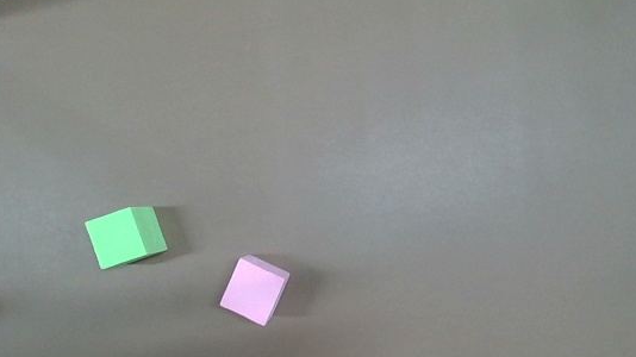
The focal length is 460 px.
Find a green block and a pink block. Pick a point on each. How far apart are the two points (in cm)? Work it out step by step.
Green block: at (126, 236), depth ≈ 54.3 cm
Pink block: at (256, 286), depth ≈ 53.6 cm
Offset in the image plane ≈ 16.6 cm
Depth offset = 54.3 - 53.6 = 0.7 cm
Distance = √(offset in the image plane² + depth offset²) = √(16.6² + 0.7²) = 16.6 cm
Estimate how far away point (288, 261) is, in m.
0.599
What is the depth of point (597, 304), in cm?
58.7
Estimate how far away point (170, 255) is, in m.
0.604
